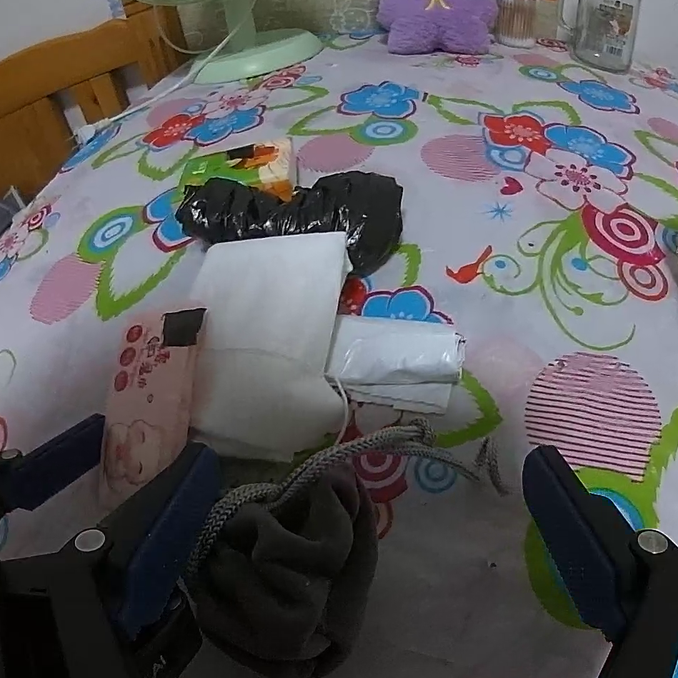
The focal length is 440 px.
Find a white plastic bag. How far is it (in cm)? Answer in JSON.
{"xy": [399, 361], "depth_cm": 15.3}
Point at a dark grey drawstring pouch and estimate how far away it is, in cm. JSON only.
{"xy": [296, 557], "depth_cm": 9.7}
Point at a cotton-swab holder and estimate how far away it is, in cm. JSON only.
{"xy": [517, 18], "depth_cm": 42.2}
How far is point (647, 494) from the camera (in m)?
0.13
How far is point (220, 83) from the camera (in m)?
0.43
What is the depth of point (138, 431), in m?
0.14
